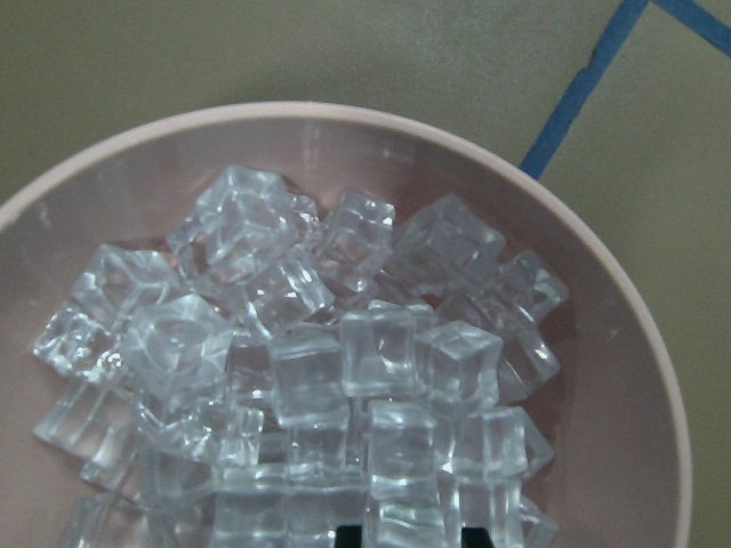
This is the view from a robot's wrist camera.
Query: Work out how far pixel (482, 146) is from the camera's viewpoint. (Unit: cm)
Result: ~22.4 cm.
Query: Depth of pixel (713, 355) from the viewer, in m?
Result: ~0.239 m.
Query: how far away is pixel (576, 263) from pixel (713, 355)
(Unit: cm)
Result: ~14.8 cm.
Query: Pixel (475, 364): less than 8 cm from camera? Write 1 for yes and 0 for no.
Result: 0
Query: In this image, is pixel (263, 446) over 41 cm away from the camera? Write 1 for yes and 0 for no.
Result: 0
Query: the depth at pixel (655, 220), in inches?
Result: ~9.1 in.
